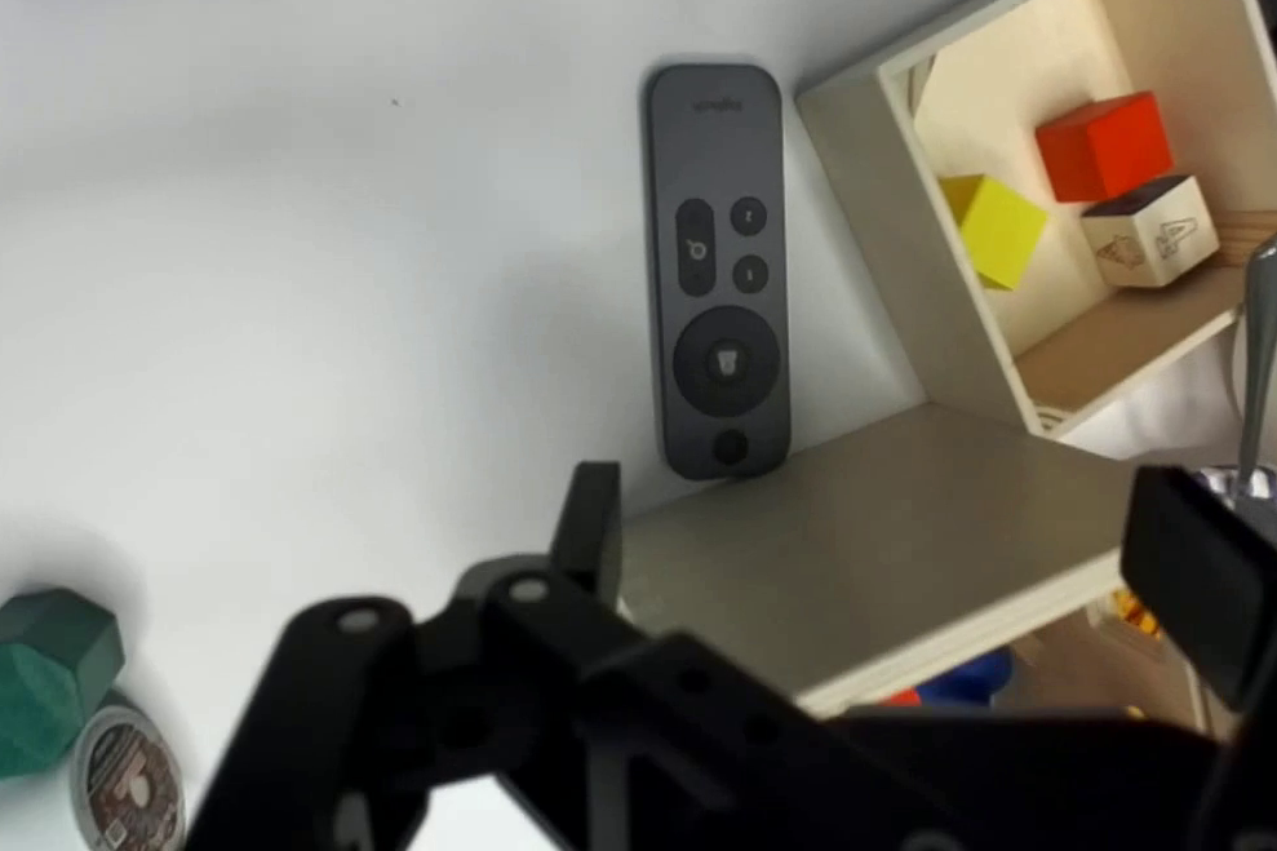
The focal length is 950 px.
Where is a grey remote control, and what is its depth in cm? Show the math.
Position in the image: (721, 270)
Endpoints: (711, 63), (722, 480)
Apparent size = √((722 − 711)² + (480 − 63)²) = 417 px
Actual size ≈ 14.0 cm
Depth = focal length × actual size / apparent size = 950 × 14.0 / 417 = 31.9 cm
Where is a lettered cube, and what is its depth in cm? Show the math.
Position in the image: (1151, 230)
Endpoints: (1133, 190), (1172, 283)
Apparent size = √((1172 − 1133)² + (283 − 190)²) = 101 px
Actual size ≈ 3.7 cm
Depth = focal length × actual size / apparent size = 950 × 3.7 / 101 = 34.8 cm
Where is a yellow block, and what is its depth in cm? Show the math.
Position in the image: (998, 230)
Endpoints: (983, 174), (1022, 274)
Apparent size = √((1022 − 983)² + (274 − 174)²) = 107 px
Actual size ≈ 3.7 cm
Depth = focal length × actual size / apparent size = 950 × 3.7 / 107 = 32.9 cm
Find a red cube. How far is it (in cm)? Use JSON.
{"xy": [1103, 149], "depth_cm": 32.9}
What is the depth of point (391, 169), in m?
0.292
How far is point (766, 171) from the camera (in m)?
0.319
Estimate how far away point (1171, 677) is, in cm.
25.8
